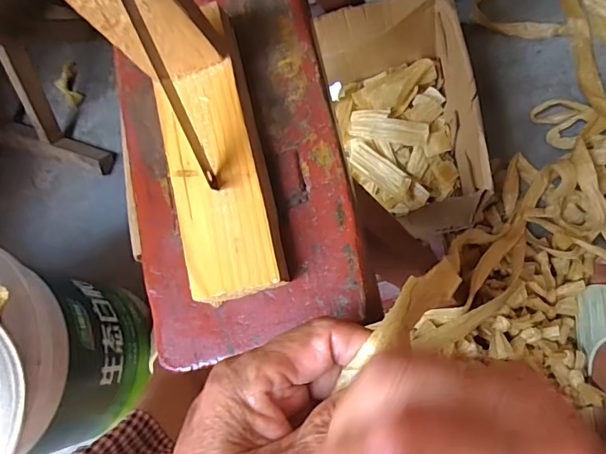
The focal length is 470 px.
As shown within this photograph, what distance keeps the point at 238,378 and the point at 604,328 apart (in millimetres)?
473

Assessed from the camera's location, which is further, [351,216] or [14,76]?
[14,76]

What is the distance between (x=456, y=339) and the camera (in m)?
0.456

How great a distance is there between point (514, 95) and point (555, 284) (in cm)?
28.4

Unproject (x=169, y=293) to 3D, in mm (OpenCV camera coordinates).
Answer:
(-69, 37, 259)

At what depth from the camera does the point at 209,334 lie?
248 millimetres

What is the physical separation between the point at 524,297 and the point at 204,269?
0.427 m

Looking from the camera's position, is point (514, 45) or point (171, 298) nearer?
point (171, 298)

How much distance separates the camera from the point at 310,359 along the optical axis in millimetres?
180

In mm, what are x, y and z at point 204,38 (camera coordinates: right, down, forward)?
(-45, -90, 244)

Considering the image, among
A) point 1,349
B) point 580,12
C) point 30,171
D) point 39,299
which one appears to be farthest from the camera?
point 30,171

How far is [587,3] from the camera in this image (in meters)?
0.636

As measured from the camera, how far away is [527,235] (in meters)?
0.575

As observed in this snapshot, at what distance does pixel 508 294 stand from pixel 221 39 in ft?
1.315

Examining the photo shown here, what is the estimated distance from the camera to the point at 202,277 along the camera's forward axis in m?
0.234

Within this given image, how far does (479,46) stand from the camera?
67.5 cm

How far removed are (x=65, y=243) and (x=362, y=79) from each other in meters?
0.567

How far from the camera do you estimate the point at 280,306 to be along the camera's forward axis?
0.240 m

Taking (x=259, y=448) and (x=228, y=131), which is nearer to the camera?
(x=259, y=448)

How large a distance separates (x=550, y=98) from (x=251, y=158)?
559mm

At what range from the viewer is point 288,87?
0.881 ft

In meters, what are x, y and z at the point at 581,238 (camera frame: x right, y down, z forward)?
(0.352, 0.015, 0.546)

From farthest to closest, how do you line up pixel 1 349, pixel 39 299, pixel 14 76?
1. pixel 14 76
2. pixel 39 299
3. pixel 1 349
